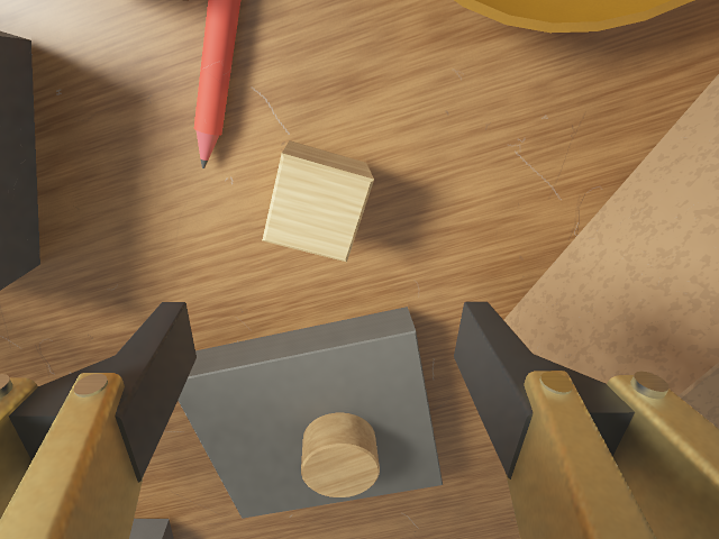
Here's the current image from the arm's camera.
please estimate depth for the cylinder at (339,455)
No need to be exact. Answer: 8 inches
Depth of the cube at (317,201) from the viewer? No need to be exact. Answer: 6 inches
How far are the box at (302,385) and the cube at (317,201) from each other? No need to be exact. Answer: 4 inches
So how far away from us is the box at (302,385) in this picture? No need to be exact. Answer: 9 inches
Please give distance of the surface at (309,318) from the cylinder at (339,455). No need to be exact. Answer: 3 inches
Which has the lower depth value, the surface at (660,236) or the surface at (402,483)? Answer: the surface at (660,236)
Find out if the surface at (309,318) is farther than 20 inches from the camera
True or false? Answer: false
